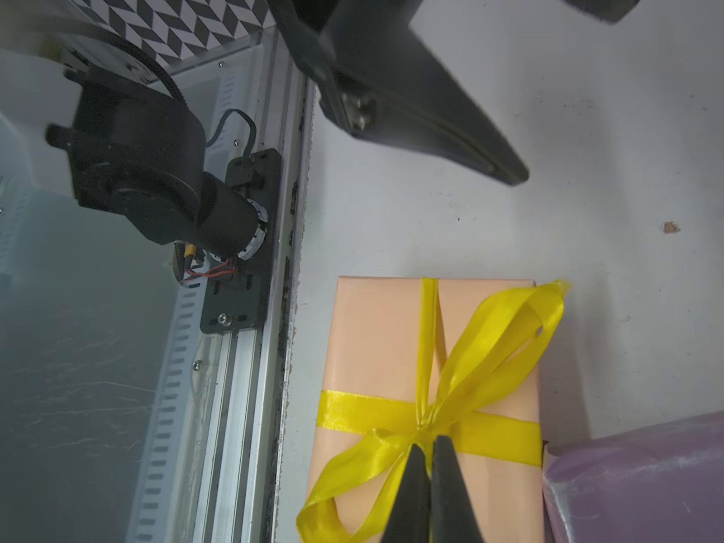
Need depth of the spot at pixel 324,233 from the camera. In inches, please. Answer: 12.6 inches.
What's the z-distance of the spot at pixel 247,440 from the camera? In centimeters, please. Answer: 27.8 centimeters.
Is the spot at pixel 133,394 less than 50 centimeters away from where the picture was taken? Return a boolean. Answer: True
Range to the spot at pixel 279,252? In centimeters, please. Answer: 32.7 centimeters.
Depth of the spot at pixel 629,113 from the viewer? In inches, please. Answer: 9.4 inches.
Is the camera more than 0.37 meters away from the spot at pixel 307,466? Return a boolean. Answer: False
